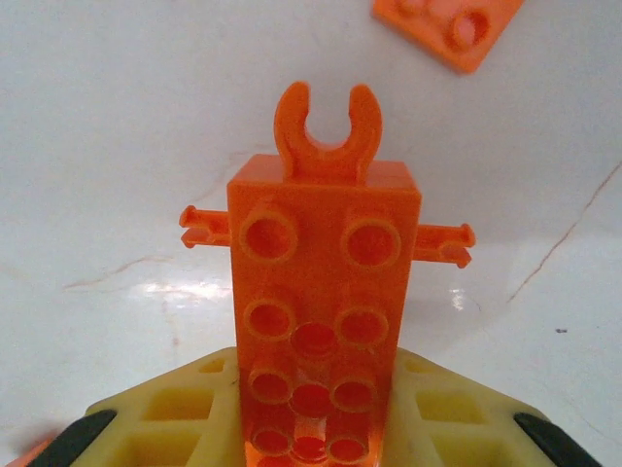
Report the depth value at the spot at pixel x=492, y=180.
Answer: 11.6 centimeters
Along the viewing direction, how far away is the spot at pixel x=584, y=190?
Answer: 11.5 centimeters
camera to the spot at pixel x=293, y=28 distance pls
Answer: 10.6 centimeters
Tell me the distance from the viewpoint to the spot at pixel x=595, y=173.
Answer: 11.3 centimeters
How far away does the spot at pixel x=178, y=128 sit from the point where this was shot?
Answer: 11.8 centimeters
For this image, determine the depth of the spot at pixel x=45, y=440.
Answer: 17.1 centimeters
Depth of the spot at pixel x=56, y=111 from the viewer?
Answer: 12.0 centimeters
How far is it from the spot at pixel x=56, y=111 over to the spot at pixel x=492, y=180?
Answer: 13.8 centimeters
